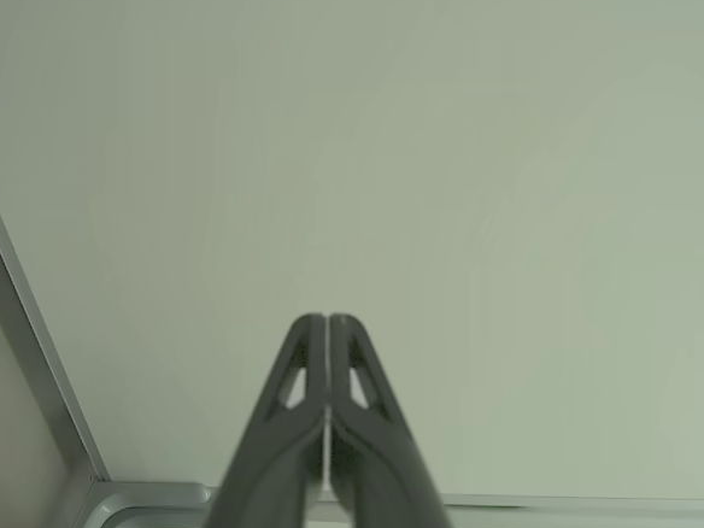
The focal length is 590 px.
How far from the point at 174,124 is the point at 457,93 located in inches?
10.77

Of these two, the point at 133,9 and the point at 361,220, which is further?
the point at 361,220

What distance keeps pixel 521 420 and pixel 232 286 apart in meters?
0.412

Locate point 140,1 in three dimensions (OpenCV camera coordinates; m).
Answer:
(-0.188, -0.235, 0.522)

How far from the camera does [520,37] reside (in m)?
0.526

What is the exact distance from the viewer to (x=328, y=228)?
632 mm

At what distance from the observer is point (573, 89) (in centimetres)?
54.4

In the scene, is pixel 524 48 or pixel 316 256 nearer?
pixel 524 48

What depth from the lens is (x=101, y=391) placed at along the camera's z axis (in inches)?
30.33

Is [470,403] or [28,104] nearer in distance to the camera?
[28,104]

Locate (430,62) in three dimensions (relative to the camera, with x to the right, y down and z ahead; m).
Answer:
(0.070, -0.180, 0.541)

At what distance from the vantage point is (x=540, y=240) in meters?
0.627

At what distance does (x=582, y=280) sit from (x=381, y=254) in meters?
0.218

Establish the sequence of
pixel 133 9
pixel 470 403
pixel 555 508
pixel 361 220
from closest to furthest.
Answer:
1. pixel 133 9
2. pixel 361 220
3. pixel 470 403
4. pixel 555 508

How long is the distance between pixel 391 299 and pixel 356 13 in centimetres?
30.4

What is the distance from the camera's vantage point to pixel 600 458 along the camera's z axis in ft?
2.622

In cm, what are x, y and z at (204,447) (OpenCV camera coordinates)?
(-21.1, 26.5, 81.8)

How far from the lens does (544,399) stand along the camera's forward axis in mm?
747

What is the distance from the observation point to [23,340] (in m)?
0.797

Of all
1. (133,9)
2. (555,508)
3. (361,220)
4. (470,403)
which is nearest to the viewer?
(133,9)

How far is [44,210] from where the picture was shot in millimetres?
632

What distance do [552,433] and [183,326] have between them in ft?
1.638

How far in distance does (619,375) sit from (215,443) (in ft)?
1.757
